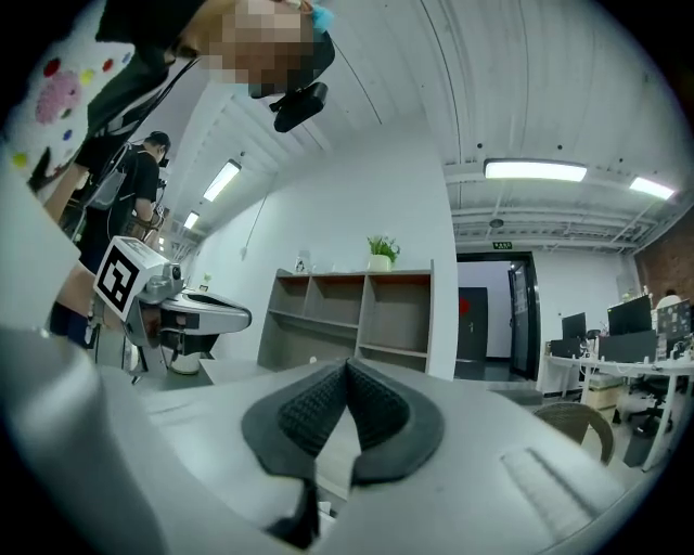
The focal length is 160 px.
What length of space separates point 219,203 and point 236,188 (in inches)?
32.18

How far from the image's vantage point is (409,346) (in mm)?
606

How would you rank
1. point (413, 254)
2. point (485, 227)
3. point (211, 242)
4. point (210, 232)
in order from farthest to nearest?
point (210, 232) > point (211, 242) > point (485, 227) > point (413, 254)

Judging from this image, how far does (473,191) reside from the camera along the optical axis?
68.08 inches

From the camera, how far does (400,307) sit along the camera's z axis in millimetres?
680

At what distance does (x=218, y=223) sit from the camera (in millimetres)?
3150

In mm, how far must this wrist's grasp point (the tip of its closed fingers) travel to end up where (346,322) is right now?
704

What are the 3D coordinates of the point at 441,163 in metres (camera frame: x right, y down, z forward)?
(1.143, -1.338, 1.556)

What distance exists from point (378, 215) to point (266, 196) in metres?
1.773

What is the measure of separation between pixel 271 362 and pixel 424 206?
4.133 feet

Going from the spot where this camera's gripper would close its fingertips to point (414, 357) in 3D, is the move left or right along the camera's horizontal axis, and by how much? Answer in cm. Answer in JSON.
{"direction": "right", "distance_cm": 27.8}

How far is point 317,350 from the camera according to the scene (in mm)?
819

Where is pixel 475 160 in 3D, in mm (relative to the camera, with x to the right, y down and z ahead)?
(1494, -1322, 1359)

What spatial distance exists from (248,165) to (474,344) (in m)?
7.006

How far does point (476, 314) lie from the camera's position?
172.78 inches

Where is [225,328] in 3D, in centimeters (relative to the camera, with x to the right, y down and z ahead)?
(-13.7, 6.1, 15.8)

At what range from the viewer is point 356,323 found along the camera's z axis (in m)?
0.760

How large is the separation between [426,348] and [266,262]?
134.4 cm

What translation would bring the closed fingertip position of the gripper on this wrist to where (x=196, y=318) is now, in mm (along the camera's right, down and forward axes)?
(-146, -9, 26)

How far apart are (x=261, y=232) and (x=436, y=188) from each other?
1635 millimetres

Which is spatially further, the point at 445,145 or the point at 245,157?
the point at 245,157

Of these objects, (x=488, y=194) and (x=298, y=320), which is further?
(x=488, y=194)

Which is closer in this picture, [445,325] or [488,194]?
[445,325]

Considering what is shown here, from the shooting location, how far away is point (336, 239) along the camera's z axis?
3.292ft

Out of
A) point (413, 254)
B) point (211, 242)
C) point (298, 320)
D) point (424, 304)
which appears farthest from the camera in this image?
point (211, 242)

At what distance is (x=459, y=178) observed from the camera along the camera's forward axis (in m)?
1.478

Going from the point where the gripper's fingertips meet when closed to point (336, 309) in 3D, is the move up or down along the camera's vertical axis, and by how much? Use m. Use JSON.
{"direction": "down", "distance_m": 0.122}
